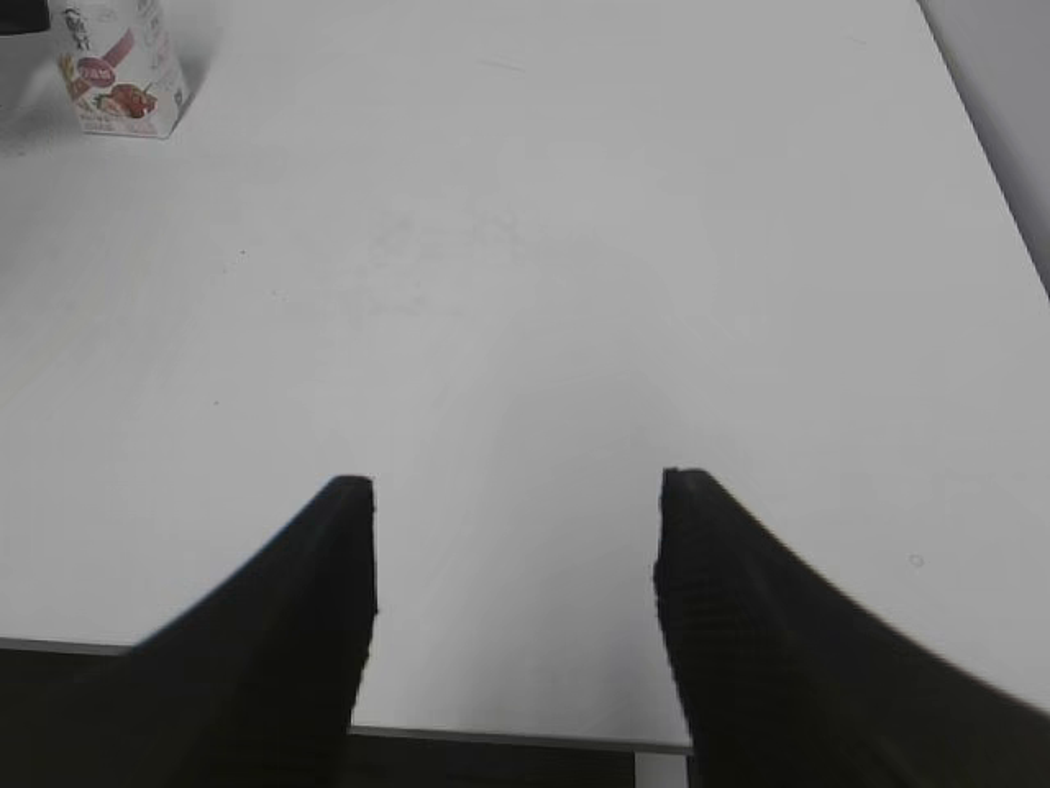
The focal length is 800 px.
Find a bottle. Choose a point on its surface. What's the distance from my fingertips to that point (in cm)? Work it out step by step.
Where the fingertips would meet: at (521, 532), depth ≈ 12.1 cm
Bottle: at (120, 74), depth ≈ 44.8 cm
Forward = object depth − fingertip depth = 44.8 − 12.1 = 32.7 cm
Right of the fingertips ≈ -22.4 cm
Down from the fingertips ≈ -18.5 cm
Distance = √(forward² + right² + down²) = √(32.7² + (-22.4)² + (-18.5)²) = 43.7 cm
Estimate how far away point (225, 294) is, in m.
0.424
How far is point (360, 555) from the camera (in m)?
0.107
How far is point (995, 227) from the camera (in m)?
0.488
